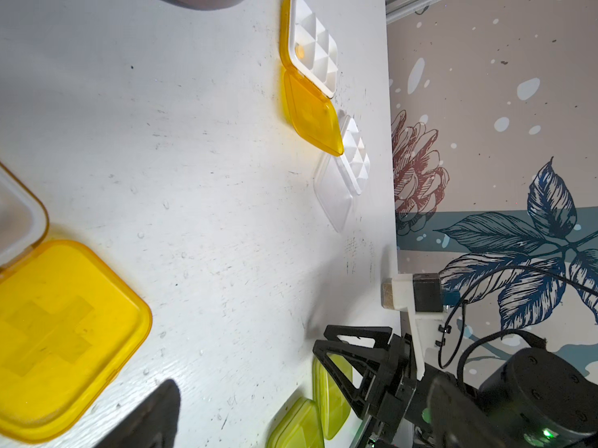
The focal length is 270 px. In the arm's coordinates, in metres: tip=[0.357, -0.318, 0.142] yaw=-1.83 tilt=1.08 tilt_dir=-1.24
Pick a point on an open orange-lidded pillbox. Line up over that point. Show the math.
Open orange-lidded pillbox: pixel (22, 334)
Where the gripper would land: (132, 333)
Error right in the image ≈ -0.046 m
Error up in the image ≈ 0.010 m
Image right, in the arm's axes = (cos(yaw), sin(yaw)) = (cos(-1.83), sin(-1.83)) = (-0.256, -0.967)
Image up, in the arm's axes = (-sin(yaw), cos(yaw)) = (0.967, -0.256)
Move = error right · image right + error up · image up = -0.046 · (-0.256, -0.967) + 0.010 · (0.967, -0.256) = (0.021, 0.042) m
Target = tip + move = (0.357, -0.318) + (0.021, 0.042) = (0.378, -0.276) m
Distance to move = √(0.021² + 0.042²) = 0.047 m
Lined up already (within 0.02 m)? 0.047 ≥ 0.02, so no
